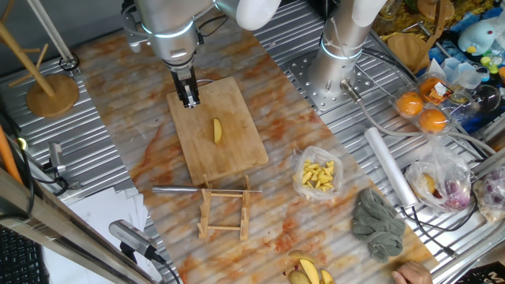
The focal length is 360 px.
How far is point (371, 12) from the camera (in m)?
0.93
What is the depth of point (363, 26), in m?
0.98
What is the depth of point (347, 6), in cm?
93.0
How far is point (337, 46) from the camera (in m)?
1.05
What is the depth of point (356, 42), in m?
1.03
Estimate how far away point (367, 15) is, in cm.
93.5
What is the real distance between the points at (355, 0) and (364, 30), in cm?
12.8
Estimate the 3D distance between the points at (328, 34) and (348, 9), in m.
0.12
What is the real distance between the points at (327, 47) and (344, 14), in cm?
13.9
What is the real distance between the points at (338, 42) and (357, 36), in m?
0.06
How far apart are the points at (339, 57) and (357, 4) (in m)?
0.21
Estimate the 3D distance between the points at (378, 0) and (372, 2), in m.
0.02
